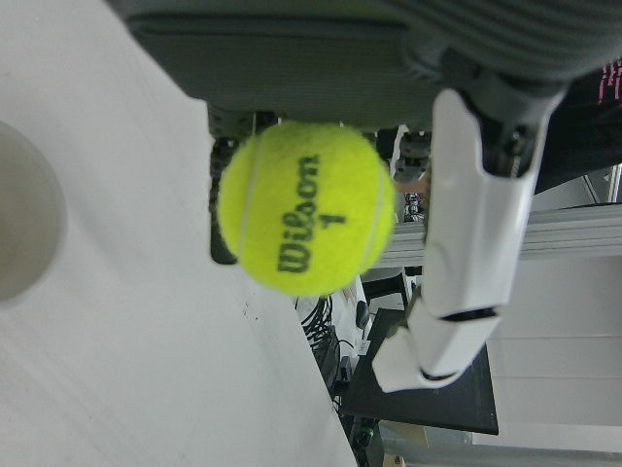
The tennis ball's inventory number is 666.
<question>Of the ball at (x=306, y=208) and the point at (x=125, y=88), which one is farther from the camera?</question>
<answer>point at (x=125, y=88)</answer>
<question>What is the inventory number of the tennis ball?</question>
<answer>The tennis ball's inventory number is 666.</answer>
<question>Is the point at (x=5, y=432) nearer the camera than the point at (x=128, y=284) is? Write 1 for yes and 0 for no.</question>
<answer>1</answer>
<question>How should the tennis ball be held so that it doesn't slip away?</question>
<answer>Grip it firmly around its middle.</answer>
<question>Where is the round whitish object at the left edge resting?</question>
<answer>It appears to be on the white surface.</answer>
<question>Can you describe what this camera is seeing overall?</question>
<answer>Robot gripper parts fill the top of the view, with a bright round item near the fingers above a pale, smooth surface. A round whitish object is partly visible at the left edge. Cables, dark equipment and a pale wall appear in the blurry background on the right.</answer>
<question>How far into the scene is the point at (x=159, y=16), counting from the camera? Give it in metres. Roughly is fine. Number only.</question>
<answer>0.08</answer>
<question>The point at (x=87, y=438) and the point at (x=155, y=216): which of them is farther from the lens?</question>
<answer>point at (x=155, y=216)</answer>
